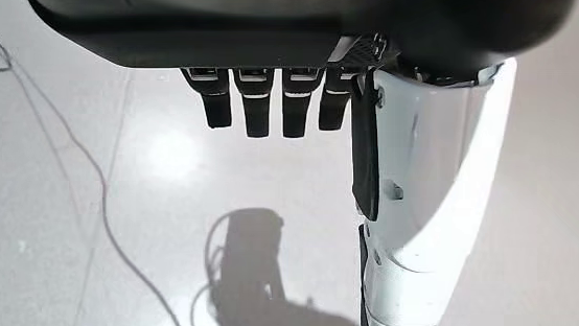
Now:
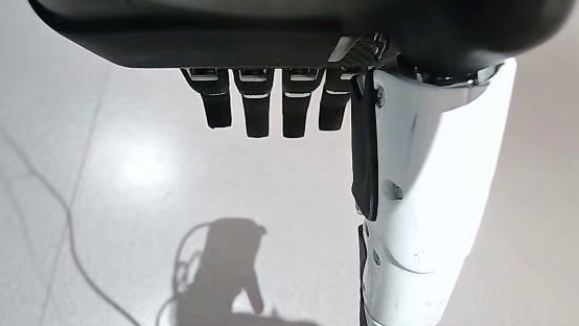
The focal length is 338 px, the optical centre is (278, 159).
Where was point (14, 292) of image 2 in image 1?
[58, 255]
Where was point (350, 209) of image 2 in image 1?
hidden
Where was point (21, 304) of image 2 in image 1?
[65, 267]
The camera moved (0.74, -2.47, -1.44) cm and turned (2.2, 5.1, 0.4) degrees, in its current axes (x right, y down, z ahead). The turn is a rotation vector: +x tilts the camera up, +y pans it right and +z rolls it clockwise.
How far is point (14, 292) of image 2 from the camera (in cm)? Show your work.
In image 1: (58, 255)
Lens distortion: small
Without the rotation = (58, 255) rotated by (-2.2, -5.1, -0.4) degrees = (10, 278)
Disparity in y = 278 - 292 = -14 px
Pixels from centre = 278 - 159 = 119 px
Depth = (focal length · move down - pixels from centre · move ahead) / disparity = (338 · (-2.47) - 119 · (-1.44)) / (-14) = (-834.86 - (-171.36)) / (-14) = -663.5 / (-14) = 47.4 cm
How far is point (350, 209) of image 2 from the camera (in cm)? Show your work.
In image 1: hidden, so can't triangulate
Estimated depth ≈ 58.1 cm
